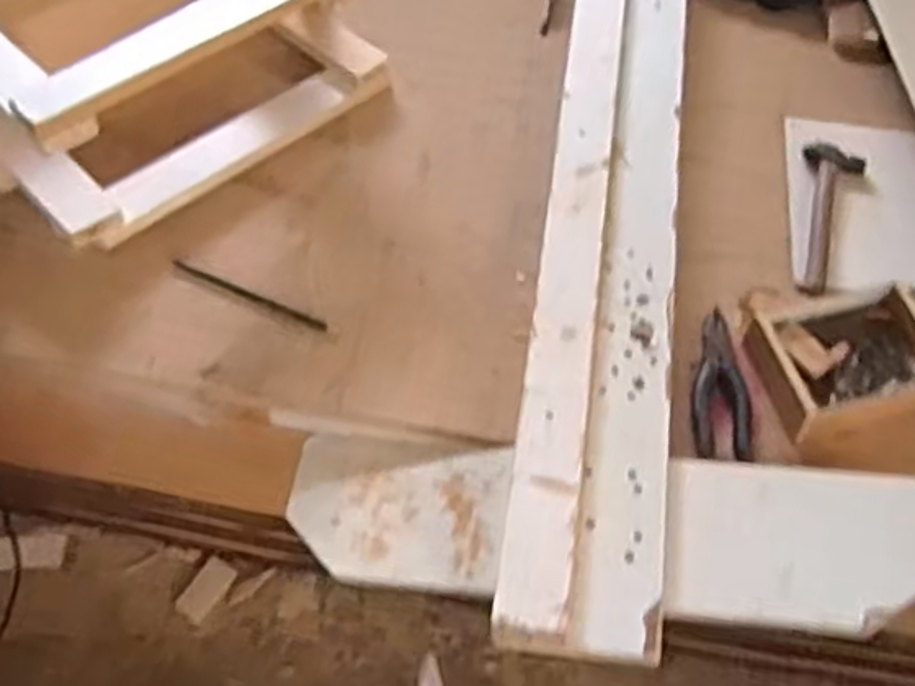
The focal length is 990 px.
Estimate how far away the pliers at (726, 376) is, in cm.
84.6
